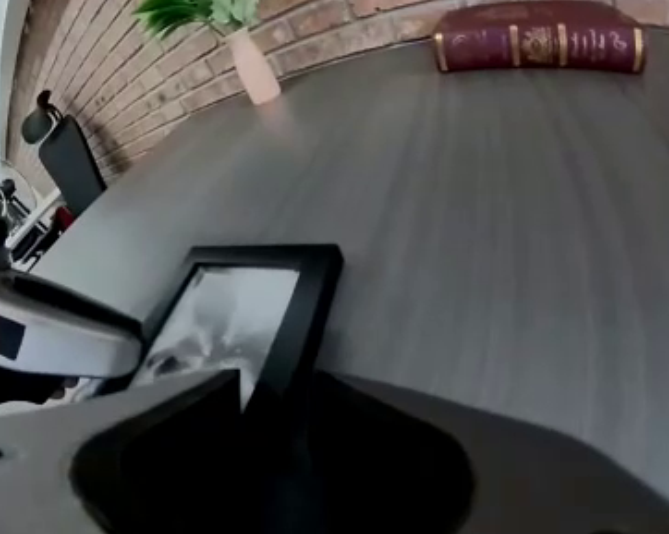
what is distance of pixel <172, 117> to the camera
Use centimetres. 71.0 centimeters.
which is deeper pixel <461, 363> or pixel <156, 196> Pixel <156, 196>.
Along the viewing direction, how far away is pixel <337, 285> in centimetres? 15.0 centimeters.
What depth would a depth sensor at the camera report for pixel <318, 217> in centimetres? 18.9 centimeters.
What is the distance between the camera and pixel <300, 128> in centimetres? 30.2 centimeters.
